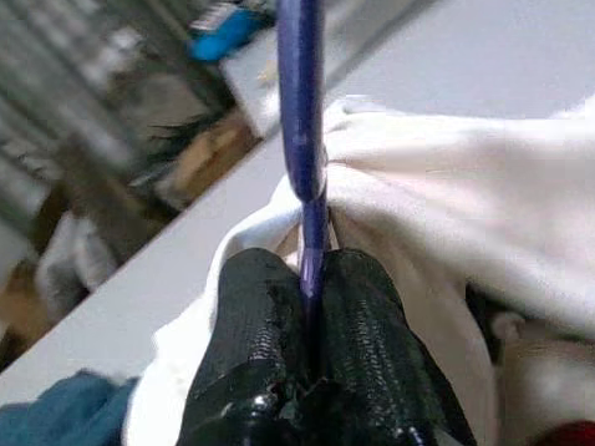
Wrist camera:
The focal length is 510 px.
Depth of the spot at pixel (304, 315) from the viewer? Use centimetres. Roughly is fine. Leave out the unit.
8
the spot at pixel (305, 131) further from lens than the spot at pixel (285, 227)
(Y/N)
N
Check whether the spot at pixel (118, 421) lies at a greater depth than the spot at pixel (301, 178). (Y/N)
Y
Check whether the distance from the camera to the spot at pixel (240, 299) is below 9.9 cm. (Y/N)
Y
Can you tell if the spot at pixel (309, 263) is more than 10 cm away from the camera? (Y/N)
N
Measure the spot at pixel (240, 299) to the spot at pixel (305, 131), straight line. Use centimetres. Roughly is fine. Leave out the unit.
3
